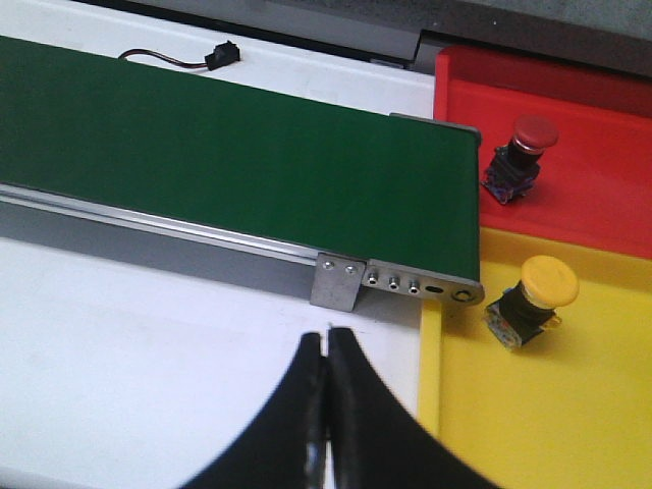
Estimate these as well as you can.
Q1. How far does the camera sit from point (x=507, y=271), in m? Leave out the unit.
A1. 0.42

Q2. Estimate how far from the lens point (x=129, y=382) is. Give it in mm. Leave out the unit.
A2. 340

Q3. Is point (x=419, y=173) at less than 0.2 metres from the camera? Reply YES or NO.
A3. NO

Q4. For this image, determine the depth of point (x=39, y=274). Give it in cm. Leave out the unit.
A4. 38

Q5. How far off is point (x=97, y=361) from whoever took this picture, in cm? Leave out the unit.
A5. 35

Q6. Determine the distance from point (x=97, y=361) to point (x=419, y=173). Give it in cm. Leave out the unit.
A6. 27

